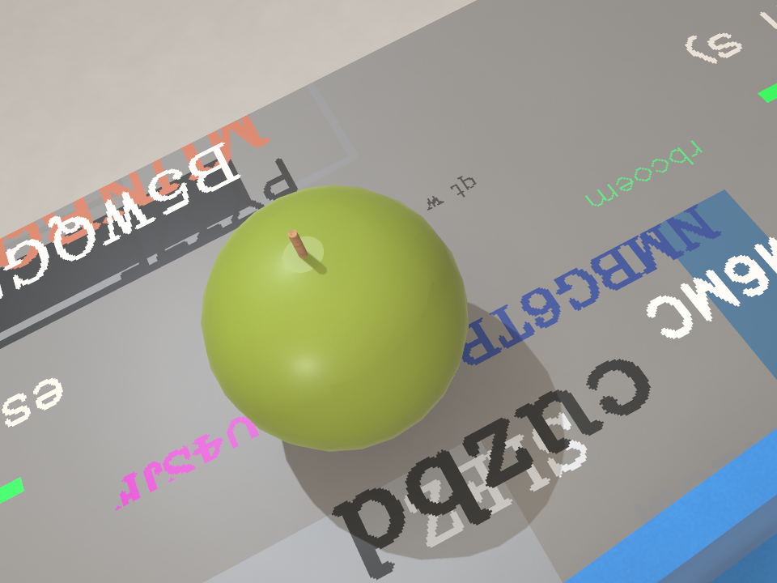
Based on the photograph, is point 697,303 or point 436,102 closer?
point 697,303

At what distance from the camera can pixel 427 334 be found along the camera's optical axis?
237 mm

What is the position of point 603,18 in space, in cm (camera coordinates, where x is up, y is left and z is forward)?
(11.0, -8.6, 35.4)

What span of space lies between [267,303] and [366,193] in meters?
0.046

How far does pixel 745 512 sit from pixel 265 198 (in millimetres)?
217

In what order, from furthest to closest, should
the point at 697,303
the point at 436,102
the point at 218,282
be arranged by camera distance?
the point at 436,102 → the point at 697,303 → the point at 218,282

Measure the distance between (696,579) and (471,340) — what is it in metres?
0.107

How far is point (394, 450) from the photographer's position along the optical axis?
28.1 cm

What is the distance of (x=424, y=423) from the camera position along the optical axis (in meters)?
0.284

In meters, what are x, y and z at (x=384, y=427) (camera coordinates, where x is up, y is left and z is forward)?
(-0.038, 0.001, 0.245)

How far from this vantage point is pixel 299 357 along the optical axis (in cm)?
22.9

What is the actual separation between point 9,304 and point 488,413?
0.625ft

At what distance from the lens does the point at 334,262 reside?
0.233 meters

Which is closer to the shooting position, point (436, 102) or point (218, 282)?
point (218, 282)

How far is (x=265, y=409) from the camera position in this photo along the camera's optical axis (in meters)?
0.240

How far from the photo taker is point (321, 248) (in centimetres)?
23.5

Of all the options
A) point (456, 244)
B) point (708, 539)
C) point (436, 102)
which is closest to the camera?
point (708, 539)

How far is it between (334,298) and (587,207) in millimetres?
122

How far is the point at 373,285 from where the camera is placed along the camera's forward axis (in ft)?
0.759

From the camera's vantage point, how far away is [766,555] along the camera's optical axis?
243 mm

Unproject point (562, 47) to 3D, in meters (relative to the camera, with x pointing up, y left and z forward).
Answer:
(0.097, -0.069, 0.350)

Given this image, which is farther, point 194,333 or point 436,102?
point 436,102

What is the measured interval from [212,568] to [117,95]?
133.9 centimetres
